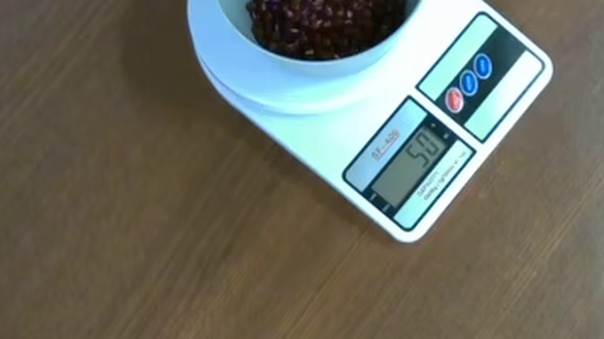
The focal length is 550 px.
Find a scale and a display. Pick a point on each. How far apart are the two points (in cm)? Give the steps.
Scale: at (392, 127), depth ≈ 34.3 cm
Display: at (411, 165), depth ≈ 34.2 cm
Gap across the image ≈ 2.6 cm
Depth gap = 34.3 - 34.2 = 0.1 cm
Total distance = sqrt(gap across the image^2 + depth gap^2) = sqrt(2.6^2 + 0.1^2) = 2.6 cm
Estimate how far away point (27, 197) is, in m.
0.367
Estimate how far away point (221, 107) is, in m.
0.372
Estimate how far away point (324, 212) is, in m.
0.358
